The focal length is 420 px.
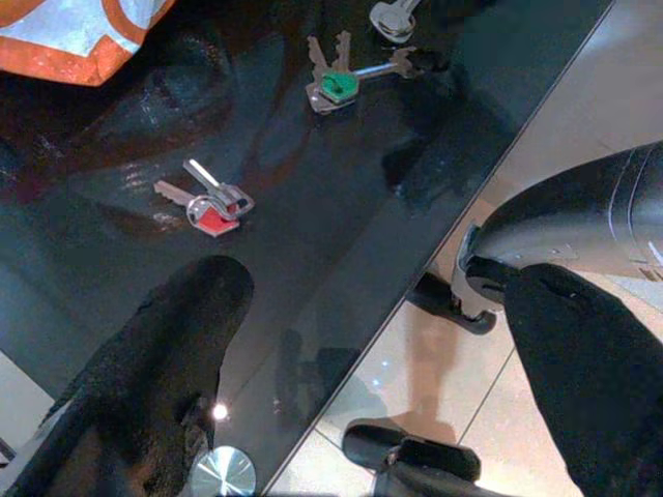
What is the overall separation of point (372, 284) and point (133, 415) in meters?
0.174

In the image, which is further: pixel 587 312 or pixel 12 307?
pixel 12 307

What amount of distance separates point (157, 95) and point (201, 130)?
0.034m

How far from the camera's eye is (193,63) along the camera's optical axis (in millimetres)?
245

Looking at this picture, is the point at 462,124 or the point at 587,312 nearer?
the point at 587,312

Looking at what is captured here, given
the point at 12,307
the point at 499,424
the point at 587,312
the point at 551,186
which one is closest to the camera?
the point at 587,312

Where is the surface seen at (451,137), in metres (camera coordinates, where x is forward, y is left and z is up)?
(0.246, -0.068, 0.066)

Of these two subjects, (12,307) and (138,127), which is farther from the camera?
(138,127)

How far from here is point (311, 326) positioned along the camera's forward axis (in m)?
0.217

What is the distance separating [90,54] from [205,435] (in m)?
0.223

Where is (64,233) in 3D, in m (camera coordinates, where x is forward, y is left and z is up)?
(0.218, 0.142, 0.008)

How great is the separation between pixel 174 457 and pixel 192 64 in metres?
0.235

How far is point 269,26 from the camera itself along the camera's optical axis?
0.832 feet

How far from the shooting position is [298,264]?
0.223 m

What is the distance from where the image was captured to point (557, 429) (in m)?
0.078

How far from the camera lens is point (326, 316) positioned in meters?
0.219

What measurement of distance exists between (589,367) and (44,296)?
23.6 centimetres

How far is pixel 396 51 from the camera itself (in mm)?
252

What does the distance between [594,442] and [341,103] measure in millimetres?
206

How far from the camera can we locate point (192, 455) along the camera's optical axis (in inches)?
2.79

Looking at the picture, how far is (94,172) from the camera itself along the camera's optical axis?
0.226 m

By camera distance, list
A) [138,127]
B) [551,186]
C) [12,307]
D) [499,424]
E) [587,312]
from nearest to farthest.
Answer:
[587,312] < [12,307] < [138,127] < [551,186] < [499,424]

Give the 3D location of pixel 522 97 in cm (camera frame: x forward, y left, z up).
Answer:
(25.7, -11.5, 9.3)
